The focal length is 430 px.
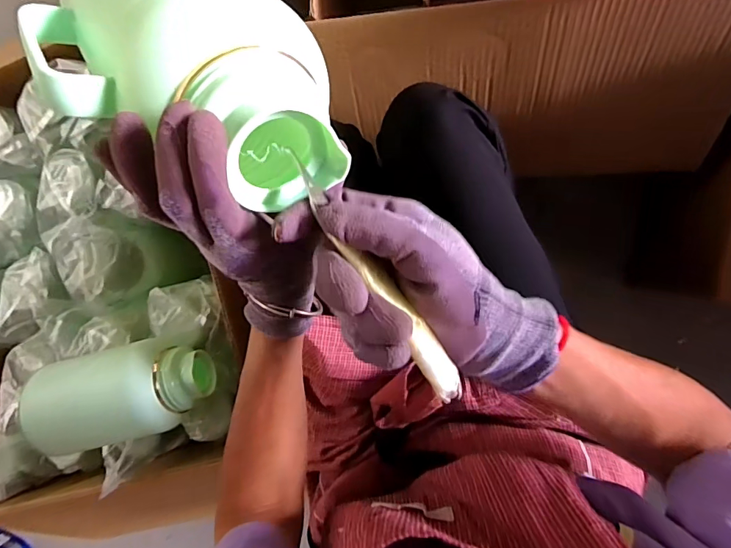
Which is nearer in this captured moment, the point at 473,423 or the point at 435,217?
the point at 435,217

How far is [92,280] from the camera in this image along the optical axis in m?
0.64

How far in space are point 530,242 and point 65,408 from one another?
59.1 centimetres

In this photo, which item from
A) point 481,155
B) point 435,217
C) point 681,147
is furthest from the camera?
point 681,147

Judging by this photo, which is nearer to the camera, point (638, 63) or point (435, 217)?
point (435, 217)

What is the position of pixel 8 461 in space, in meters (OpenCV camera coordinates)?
(-0.548, 0.289, 0.668)

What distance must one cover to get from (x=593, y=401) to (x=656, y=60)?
38.1cm

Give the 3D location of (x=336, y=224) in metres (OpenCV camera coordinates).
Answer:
(-0.014, -0.025, 0.216)

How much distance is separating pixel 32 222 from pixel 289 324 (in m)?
0.60

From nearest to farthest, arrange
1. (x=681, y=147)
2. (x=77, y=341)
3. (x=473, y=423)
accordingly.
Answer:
(x=473, y=423) → (x=681, y=147) → (x=77, y=341)

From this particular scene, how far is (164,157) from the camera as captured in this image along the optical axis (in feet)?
0.67

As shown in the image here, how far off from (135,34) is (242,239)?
0.11 m

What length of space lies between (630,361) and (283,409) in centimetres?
25.8

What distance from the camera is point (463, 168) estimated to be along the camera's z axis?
0.40 m

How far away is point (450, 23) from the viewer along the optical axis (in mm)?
431

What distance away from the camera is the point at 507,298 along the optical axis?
0.23 meters

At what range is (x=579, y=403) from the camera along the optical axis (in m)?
0.27

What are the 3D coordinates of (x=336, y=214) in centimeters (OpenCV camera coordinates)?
(-1.4, -3.0, 21.6)

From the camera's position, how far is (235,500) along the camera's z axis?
0.35 metres

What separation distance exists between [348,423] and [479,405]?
0.466 feet

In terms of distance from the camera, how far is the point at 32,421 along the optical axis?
533mm

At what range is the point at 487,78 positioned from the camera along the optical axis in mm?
476

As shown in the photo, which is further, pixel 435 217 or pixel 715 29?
pixel 715 29
